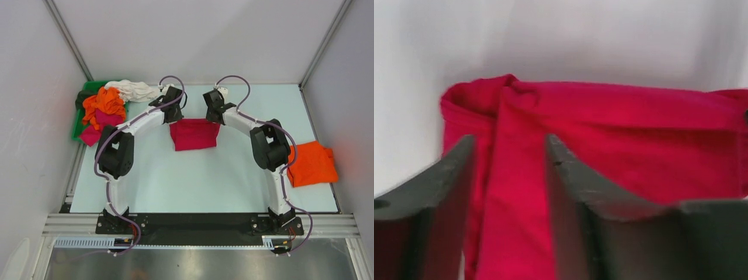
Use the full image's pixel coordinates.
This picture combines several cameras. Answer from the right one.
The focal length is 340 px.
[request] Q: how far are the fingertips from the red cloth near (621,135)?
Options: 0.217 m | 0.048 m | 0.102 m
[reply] 0.102 m
